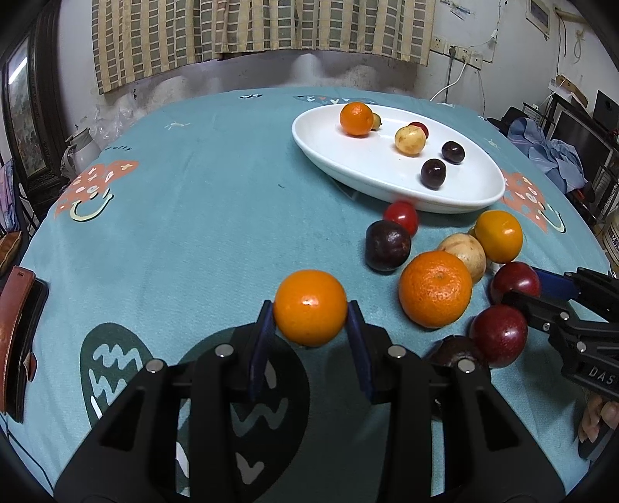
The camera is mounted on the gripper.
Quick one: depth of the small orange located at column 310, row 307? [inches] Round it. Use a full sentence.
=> The distance between the lens and the small orange located at column 310, row 307 is 4 inches.
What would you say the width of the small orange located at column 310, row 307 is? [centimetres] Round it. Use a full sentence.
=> The small orange located at column 310, row 307 is roughly 4 centimetres across.
